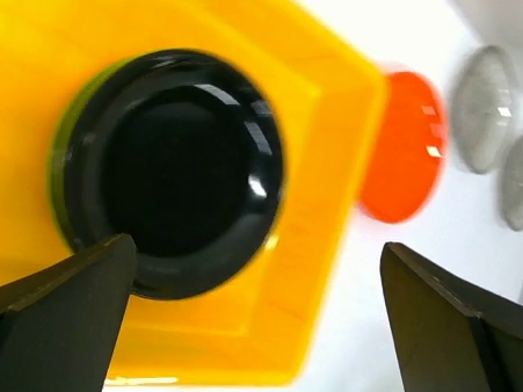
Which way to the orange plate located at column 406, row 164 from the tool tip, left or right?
right

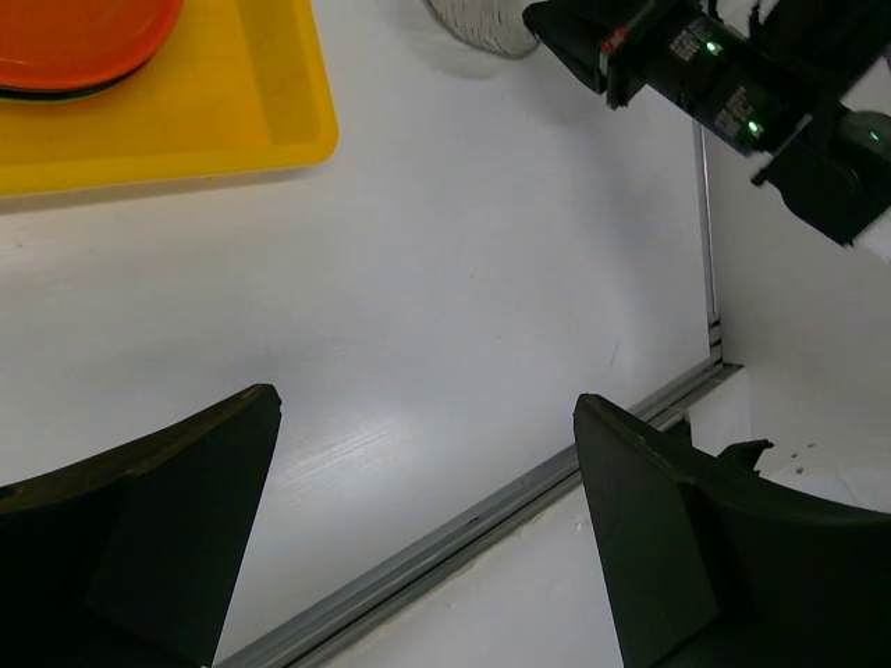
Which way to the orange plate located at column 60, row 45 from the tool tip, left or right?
left

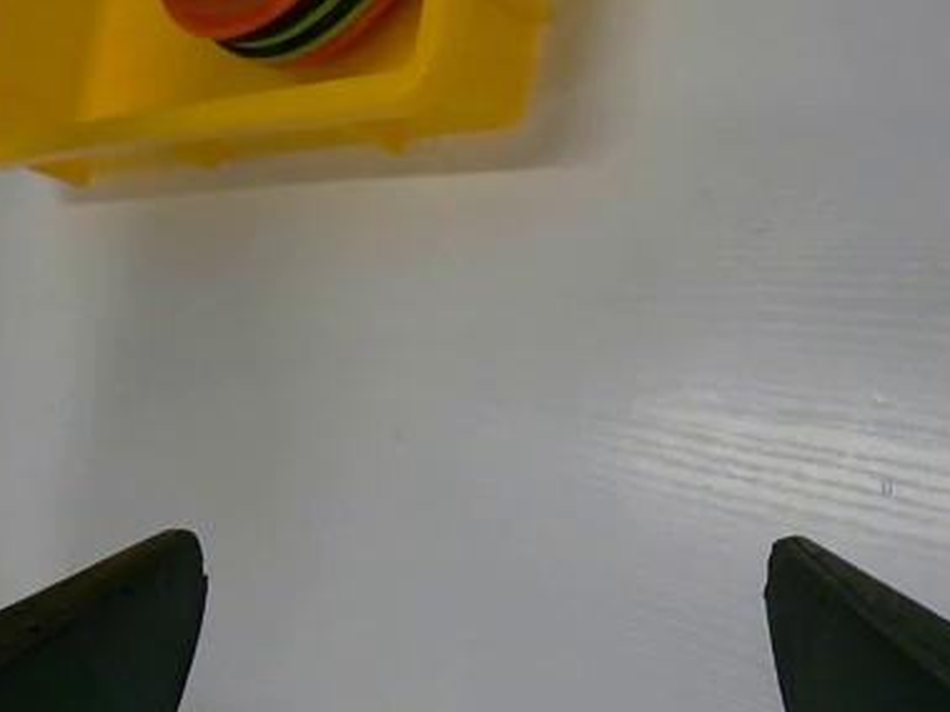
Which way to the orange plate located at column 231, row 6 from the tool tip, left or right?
left

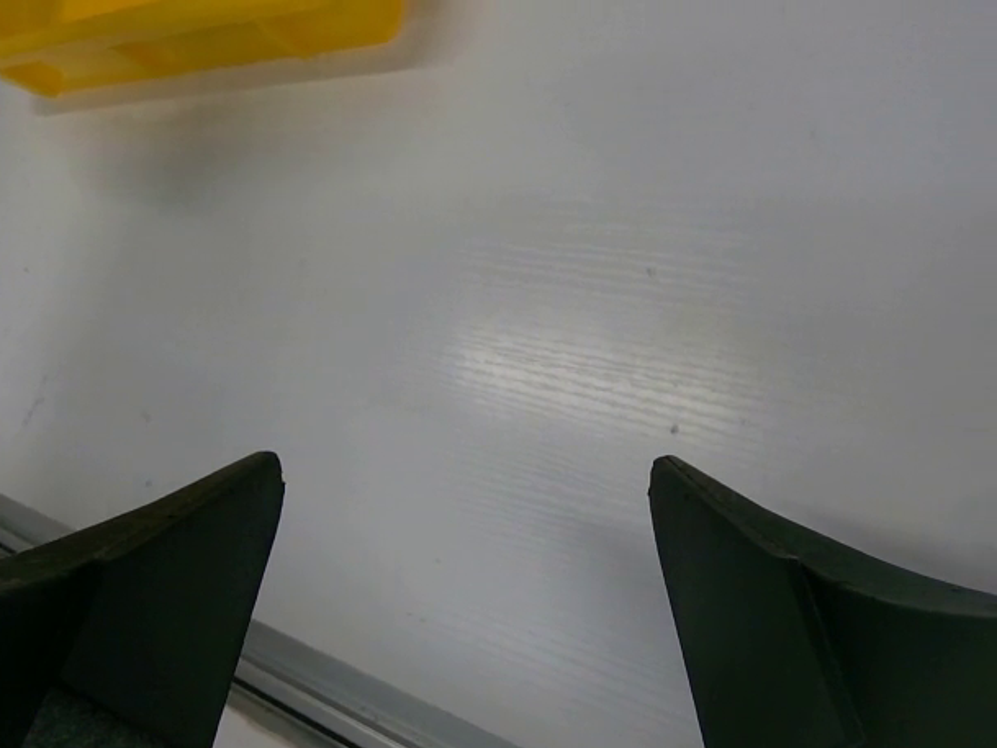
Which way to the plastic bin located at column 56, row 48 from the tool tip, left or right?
left

